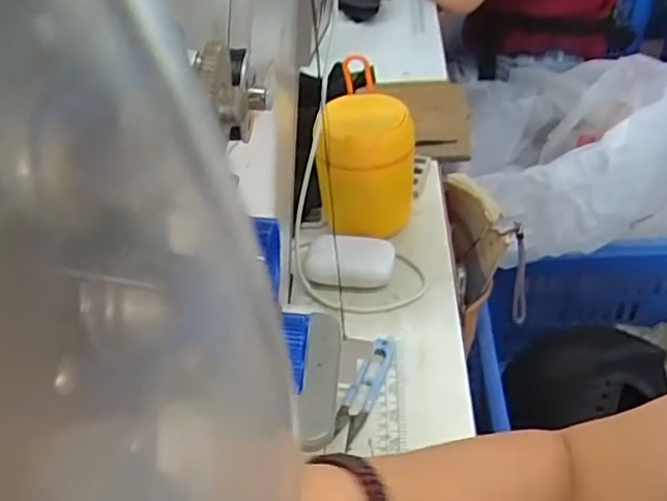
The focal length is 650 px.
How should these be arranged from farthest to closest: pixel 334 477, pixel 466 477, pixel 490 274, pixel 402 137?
pixel 490 274
pixel 402 137
pixel 466 477
pixel 334 477

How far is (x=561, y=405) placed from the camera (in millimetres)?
665

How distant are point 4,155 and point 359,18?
68.3cm

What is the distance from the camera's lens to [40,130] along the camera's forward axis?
438 mm

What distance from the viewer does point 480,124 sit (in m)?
1.04

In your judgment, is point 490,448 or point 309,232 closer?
point 490,448

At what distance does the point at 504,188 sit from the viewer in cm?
81.6

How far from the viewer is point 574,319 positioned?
0.93 metres

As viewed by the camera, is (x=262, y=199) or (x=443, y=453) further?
(x=262, y=199)

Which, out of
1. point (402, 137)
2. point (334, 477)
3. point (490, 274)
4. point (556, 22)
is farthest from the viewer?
point (556, 22)

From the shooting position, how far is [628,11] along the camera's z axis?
1.60 meters

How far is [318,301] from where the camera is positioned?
1.970 feet

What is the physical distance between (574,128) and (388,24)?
1.109ft

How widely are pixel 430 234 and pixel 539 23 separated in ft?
2.25

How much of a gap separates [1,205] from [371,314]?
0.31 m

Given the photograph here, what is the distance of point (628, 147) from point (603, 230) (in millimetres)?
101

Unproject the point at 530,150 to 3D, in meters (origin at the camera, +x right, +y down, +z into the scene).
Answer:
(0.350, -0.177, 1.152)

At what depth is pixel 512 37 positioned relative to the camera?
118.3 centimetres

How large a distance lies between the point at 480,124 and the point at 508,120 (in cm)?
7.9

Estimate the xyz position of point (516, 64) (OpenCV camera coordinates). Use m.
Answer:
(0.327, -0.332, 1.160)

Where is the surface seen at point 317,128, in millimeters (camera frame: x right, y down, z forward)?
(-15, -113, 601)

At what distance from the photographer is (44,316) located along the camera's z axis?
20.49 inches

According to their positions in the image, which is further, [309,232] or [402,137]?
[309,232]
